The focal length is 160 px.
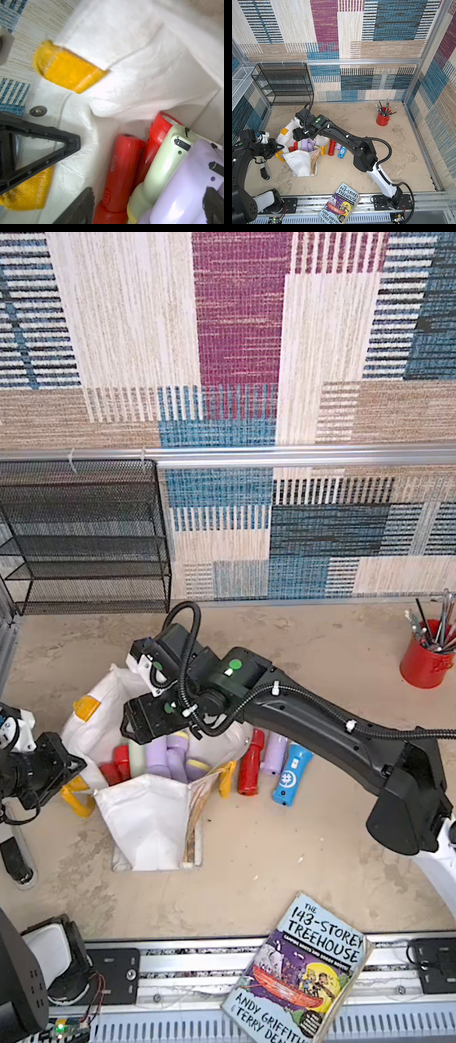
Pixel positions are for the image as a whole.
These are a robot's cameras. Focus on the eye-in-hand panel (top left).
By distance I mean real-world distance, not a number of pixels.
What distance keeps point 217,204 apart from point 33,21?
1.499 feet

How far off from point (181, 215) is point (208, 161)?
0.05 meters

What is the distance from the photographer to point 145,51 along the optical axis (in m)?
0.07

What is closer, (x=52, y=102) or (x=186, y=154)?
(x=186, y=154)

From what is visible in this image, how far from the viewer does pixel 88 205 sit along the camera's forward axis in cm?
9.3

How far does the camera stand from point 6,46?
17.3 cm

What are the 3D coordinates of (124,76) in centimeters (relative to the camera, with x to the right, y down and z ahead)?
(0.9, -2.1, 10.3)

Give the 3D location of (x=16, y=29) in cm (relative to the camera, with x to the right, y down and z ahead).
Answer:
(-19.5, -16.5, 39.3)

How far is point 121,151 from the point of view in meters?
0.20

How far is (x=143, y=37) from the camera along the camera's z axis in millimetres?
66

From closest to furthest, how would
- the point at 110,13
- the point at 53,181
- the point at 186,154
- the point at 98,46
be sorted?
the point at 110,13
the point at 98,46
the point at 186,154
the point at 53,181

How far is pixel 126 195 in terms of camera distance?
0.20 m

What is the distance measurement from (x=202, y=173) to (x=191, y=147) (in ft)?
0.08

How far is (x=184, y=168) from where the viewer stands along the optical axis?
4.91 inches

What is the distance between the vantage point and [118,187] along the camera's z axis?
0.660ft

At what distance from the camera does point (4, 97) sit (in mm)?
475

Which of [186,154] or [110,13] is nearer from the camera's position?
[110,13]

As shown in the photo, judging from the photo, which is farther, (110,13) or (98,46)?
(98,46)

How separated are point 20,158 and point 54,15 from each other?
1.139ft

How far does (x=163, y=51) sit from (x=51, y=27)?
415 millimetres

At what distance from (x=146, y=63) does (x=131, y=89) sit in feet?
0.11

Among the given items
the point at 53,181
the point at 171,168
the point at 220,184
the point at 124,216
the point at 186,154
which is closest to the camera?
the point at 220,184

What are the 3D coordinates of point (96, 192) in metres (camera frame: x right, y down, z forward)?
(-0.015, 0.088, 0.195)
